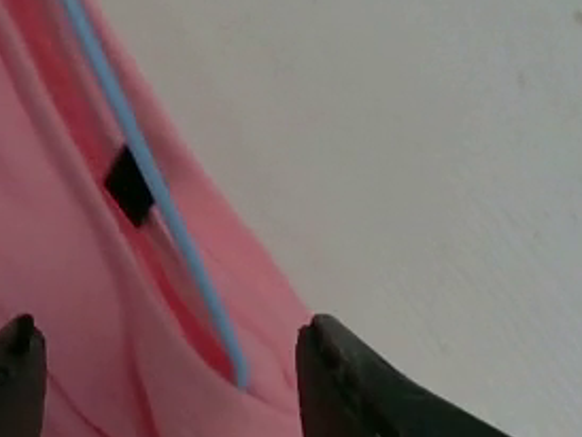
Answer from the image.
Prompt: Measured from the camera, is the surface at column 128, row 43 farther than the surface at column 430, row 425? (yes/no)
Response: Yes.

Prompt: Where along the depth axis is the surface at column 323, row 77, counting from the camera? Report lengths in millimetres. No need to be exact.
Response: 368 mm.

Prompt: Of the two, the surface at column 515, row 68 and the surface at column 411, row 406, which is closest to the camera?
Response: The surface at column 411, row 406.

